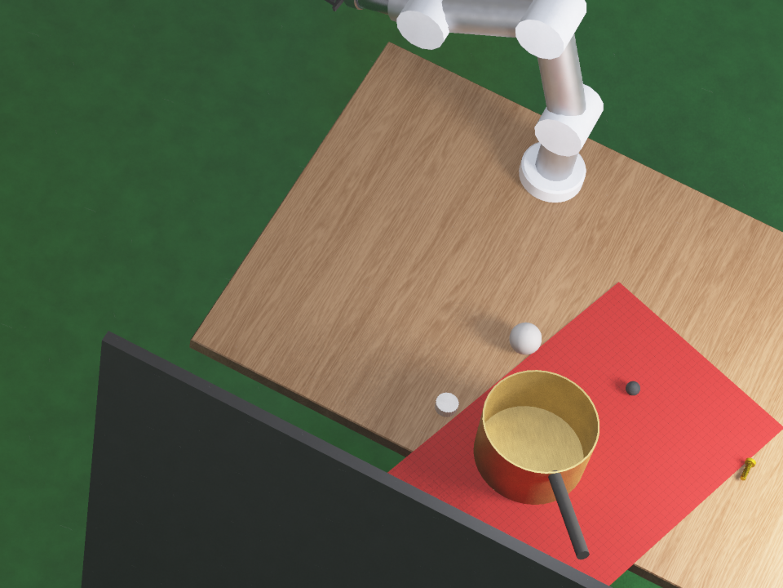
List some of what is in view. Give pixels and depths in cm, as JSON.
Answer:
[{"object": "pot", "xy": [537, 442], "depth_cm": 466.2}]

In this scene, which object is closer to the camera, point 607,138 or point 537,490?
point 537,490

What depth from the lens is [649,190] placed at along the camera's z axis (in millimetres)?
4991

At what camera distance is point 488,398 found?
14.981ft

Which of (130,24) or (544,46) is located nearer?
(544,46)

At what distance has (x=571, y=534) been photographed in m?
4.425

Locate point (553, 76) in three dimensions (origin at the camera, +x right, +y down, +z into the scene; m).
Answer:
(0.281, -0.377, 4.705)

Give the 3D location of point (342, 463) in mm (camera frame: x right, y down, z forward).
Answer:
(-74, 255, 4088)

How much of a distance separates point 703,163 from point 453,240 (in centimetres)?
122.3

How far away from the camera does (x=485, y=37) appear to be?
6046mm

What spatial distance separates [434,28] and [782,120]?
156.5 centimetres

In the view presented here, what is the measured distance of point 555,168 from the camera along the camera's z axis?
489.7 centimetres

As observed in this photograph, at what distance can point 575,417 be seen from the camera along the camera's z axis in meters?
4.659

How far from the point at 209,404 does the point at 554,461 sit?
76.1cm

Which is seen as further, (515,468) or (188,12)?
(188,12)

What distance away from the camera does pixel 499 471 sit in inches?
179.08

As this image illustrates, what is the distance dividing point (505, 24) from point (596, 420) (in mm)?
694

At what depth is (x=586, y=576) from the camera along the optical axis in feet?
13.245
